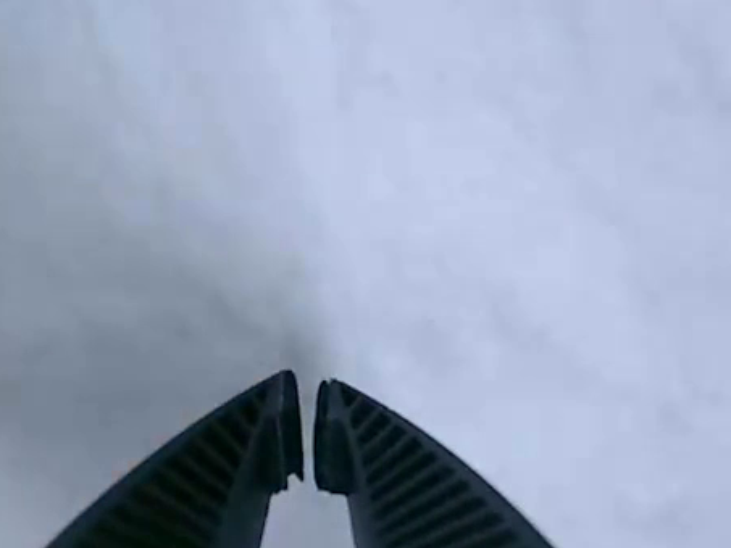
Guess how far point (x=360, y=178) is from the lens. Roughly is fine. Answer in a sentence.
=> Point (x=360, y=178) appears at a camera distance of 14 cm.
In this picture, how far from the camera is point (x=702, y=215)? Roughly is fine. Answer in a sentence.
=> The estimated depth of point (x=702, y=215) from the camera is 15 cm.
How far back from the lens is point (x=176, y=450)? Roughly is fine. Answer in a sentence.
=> Point (x=176, y=450) has a depth from the camera of 11 cm.
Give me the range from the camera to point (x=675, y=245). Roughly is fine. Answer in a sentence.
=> The depth of point (x=675, y=245) is 15 cm.
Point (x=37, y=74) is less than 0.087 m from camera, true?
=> no
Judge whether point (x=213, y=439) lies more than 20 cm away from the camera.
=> no
